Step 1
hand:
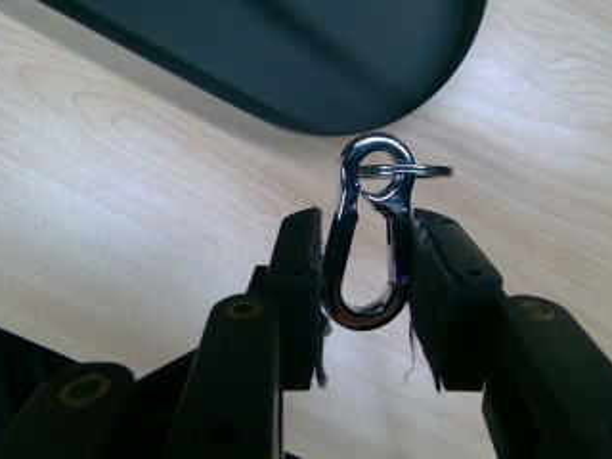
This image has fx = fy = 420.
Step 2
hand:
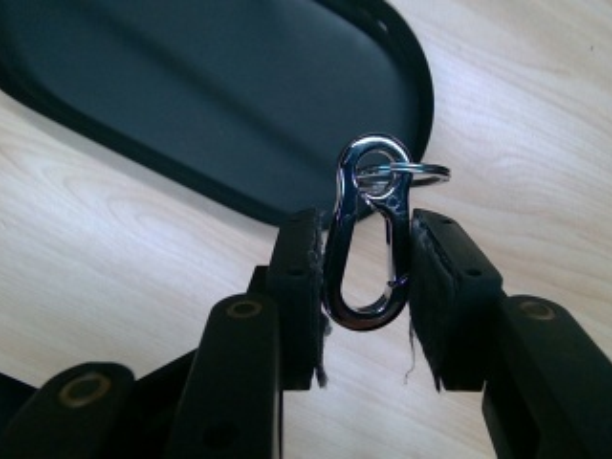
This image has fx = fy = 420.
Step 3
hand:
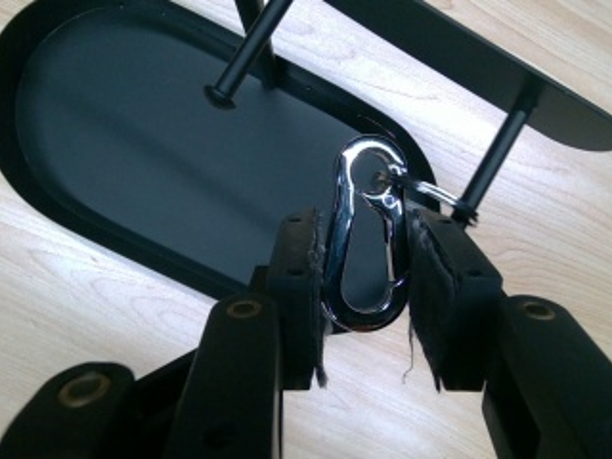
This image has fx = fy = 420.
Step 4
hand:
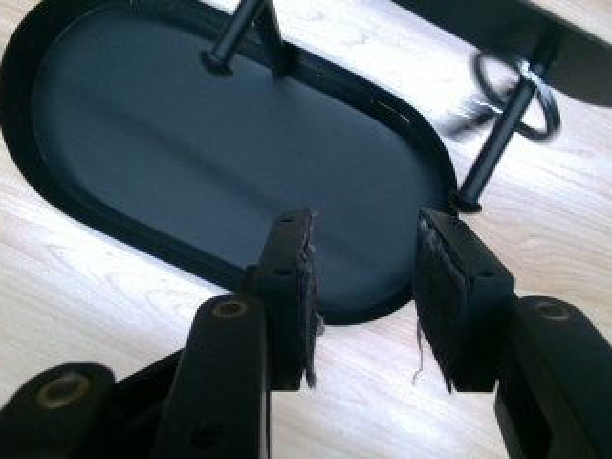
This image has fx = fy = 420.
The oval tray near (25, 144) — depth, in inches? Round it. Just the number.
11
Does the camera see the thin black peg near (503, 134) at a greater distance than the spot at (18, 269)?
no
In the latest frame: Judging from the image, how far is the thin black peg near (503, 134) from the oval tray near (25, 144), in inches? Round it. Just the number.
12
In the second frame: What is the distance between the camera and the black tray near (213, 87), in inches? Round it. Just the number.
11
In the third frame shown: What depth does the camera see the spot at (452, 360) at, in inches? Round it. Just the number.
3
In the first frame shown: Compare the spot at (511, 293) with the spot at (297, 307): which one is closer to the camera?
spot at (297, 307)
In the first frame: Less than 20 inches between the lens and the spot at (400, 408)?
yes
